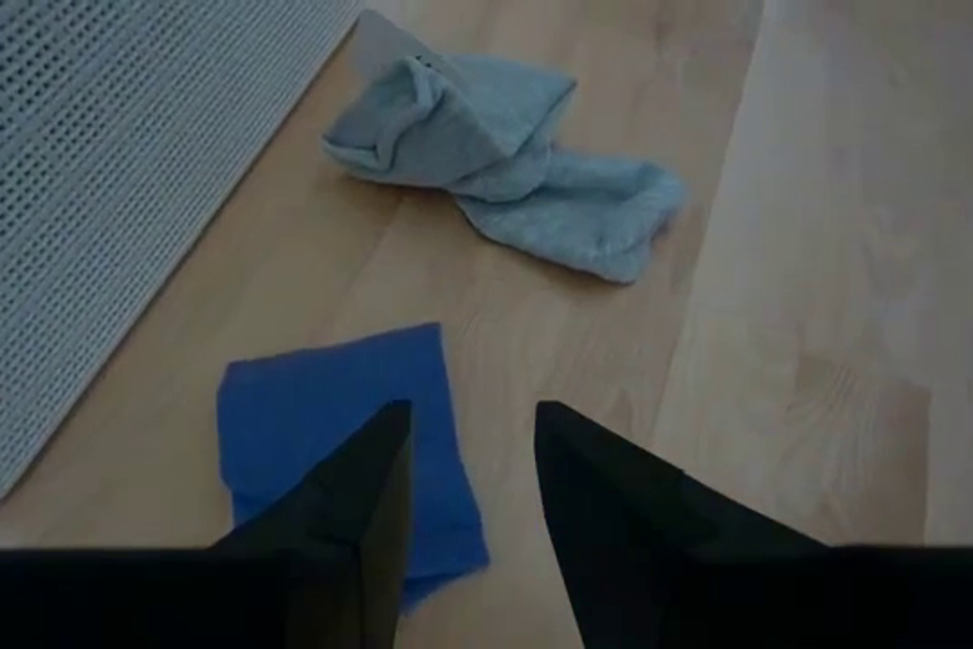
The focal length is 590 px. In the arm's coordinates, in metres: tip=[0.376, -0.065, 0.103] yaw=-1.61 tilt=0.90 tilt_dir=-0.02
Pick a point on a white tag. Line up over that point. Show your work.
White tag: pixel (373, 27)
Spot straight below the gripper: (467, 537)
Error right in the image ≈ -0.040 m
Error up in the image ≈ 0.268 m
Image right, in the arm's axes = (cos(yaw), sin(yaw)) = (cos(-1.61), sin(-1.61)) = (-0.039, -0.999)
Image up, in the arm's axes = (-sin(yaw), cos(yaw)) = (0.999, -0.039)
Move = error right · image right + error up · image up = -0.040 · (-0.039, -0.999) + 0.268 · (0.999, -0.039) = (0.269, 0.030) m
New position = tip + move = (0.376, -0.065) + (0.269, 0.030) = (0.645, -0.035) m
Length of the move = √(0.269² + 0.030²) = 0.271 m
Lined up to begin with (within 0.02 m)? 0.271 ≥ 0.02, so no
